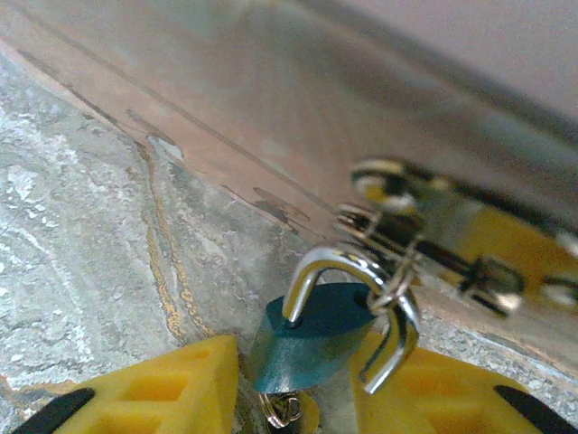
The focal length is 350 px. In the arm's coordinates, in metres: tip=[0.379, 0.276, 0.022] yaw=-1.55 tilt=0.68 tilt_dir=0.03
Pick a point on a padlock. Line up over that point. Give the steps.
Padlock: pixel (307, 347)
Spot straight below the gripper: (294, 351)
Offset right in the image ≈ 0.003 m
Offset up in the image ≈ 0.004 m
Image right, in the arm's axes = (cos(yaw), sin(yaw)) = (cos(-1.55), sin(-1.55)) = (0.021, -1.000)
Image up, in the arm's axes = (-sin(yaw), cos(yaw)) = (1.000, 0.021)
Move = offset right × image right + offset up × image up = 0.003 × (0.021, -1.000) + 0.004 × (1.000, 0.021) = (0.004, -0.003) m
Goal = tip + move = (0.379, 0.276) + (0.004, -0.003) = (0.383, 0.273) m
Length of the move = √(0.004² + (-0.003)²) = 0.005 m
Lined up already (within 0.02 m)? 0.005 < 0.02, so yes
